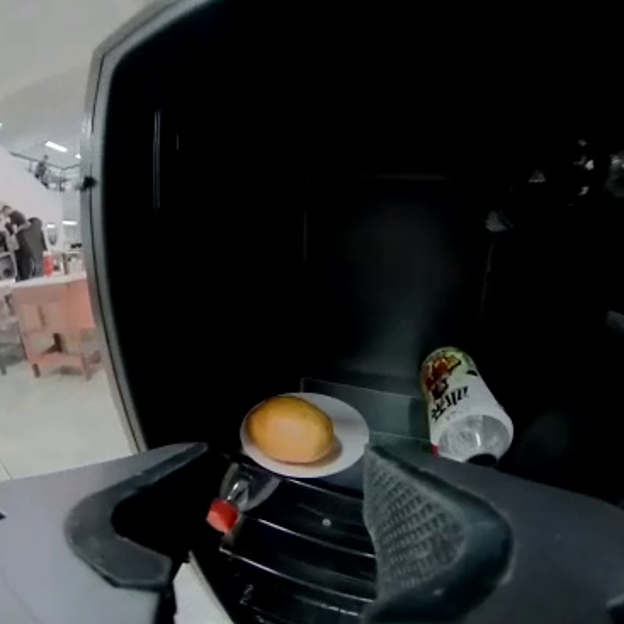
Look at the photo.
[request] check: width of the round golden bun < 4 centimetres? (Y/N)
[reply] N.
[request] Say the depth of the round golden bun. Answer in cm.
[reply] 25.4 centimetres.
[request] Judging from the image, how far is the white plate near column 352, row 432 from the round golden bun near column 291, row 429? Answer in cm.
[reply] 11.2 centimetres.
